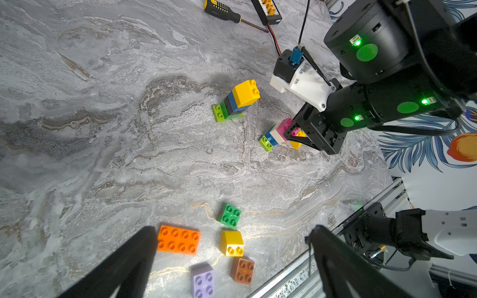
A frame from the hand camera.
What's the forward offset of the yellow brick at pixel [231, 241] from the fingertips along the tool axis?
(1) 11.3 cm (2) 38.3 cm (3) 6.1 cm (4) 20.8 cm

1

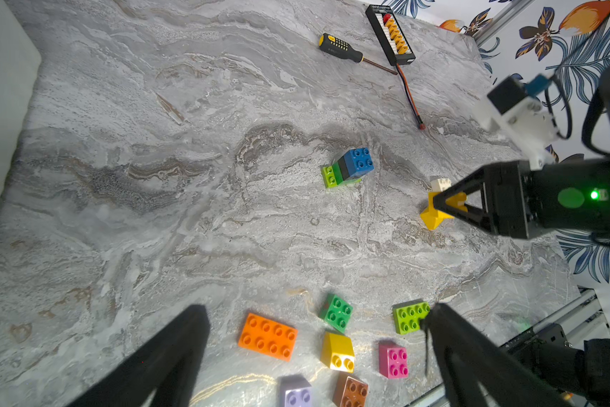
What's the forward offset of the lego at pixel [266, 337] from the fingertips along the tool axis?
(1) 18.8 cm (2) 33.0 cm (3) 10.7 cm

3

